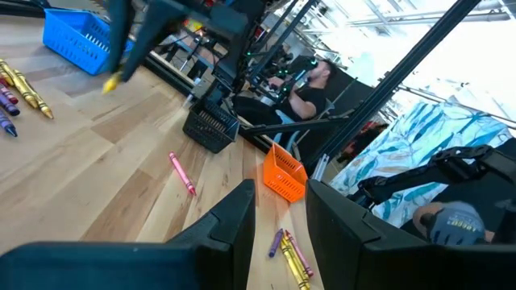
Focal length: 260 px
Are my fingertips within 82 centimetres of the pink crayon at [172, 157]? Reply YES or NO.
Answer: YES
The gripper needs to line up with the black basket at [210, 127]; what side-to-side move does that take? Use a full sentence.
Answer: The lateral shift required before the jaws line up with the black basket at [210, 127] is 11.1 centimetres left.
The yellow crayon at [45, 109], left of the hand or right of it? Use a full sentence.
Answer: To center on the yellow crayon at [45, 109], the arm must translate left.
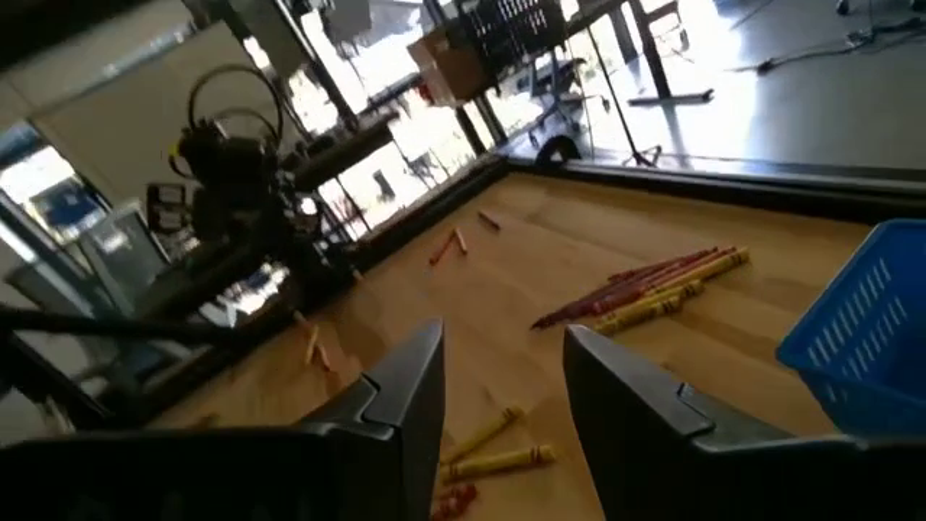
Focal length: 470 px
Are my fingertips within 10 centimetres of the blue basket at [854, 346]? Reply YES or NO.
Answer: NO
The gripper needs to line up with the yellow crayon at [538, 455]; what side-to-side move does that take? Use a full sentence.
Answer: The lateral shift required before the jaws line up with the yellow crayon at [538, 455] is 3.2 centimetres right.
